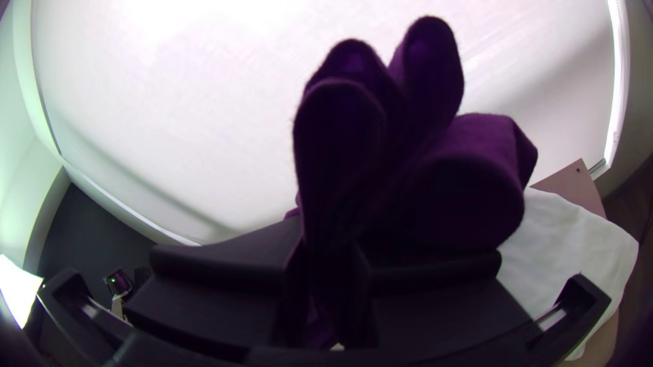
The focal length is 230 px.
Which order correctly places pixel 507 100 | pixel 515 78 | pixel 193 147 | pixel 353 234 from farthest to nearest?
1. pixel 193 147
2. pixel 507 100
3. pixel 515 78
4. pixel 353 234

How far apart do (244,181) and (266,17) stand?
1.355 feet

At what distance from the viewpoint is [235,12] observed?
253 millimetres

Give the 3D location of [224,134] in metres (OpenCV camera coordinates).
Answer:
(-0.205, -0.044, 0.437)

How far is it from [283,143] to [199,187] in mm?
371

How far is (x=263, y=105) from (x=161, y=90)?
0.22 m

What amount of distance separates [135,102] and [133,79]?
6.6cm

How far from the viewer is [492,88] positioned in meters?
0.29

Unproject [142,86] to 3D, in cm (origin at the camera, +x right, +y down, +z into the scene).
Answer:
(-37.4, -14.0, 34.8)

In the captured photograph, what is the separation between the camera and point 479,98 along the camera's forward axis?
0.32 meters

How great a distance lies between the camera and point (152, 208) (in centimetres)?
83.7

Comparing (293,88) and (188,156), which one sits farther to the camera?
(188,156)

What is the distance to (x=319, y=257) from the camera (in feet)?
0.22

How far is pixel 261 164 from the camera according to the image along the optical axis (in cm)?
49.9

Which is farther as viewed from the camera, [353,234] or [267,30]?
[267,30]

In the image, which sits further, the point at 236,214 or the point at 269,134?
the point at 236,214

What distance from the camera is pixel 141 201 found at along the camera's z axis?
31.72 inches

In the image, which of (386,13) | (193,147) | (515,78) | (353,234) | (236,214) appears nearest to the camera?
(353,234)

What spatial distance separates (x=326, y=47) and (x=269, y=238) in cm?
28.5

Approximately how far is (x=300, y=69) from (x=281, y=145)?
0.17 meters

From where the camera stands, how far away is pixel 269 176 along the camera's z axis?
1.750ft

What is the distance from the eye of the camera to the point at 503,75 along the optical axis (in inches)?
10.78

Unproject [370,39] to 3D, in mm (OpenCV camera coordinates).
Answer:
(56, -152, 275)
